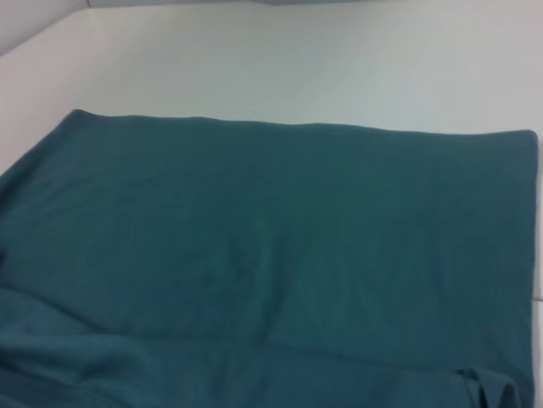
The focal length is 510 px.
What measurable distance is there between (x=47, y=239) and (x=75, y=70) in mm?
412

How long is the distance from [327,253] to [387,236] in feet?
0.160

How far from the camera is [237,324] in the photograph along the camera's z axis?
1.163 feet

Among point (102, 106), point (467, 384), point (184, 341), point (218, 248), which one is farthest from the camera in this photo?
point (102, 106)

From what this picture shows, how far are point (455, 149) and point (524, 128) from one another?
70 millimetres

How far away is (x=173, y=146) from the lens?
558 mm

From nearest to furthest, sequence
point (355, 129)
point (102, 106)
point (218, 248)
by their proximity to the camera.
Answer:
point (218, 248)
point (355, 129)
point (102, 106)

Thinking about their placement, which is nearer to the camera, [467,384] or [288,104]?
[467,384]

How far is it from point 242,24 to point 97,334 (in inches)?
23.74

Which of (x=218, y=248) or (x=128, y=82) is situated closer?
(x=218, y=248)

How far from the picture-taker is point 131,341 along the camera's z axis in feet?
1.175

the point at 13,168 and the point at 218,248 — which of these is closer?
the point at 218,248

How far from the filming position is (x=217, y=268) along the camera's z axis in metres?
0.401

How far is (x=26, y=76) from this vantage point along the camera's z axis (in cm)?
79.9

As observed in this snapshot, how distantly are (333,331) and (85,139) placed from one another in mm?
402

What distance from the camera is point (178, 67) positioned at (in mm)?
731

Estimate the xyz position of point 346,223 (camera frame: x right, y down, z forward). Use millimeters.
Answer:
(56, 14, 416)

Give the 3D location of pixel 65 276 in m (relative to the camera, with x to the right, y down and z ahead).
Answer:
(-0.172, 0.057, 0.421)

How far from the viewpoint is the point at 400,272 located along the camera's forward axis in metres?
0.367

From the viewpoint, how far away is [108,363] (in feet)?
1.136

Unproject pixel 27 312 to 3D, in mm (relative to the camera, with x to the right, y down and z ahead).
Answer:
(-190, 81, 396)

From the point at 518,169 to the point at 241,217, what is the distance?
23.7 centimetres

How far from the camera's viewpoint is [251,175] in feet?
1.615
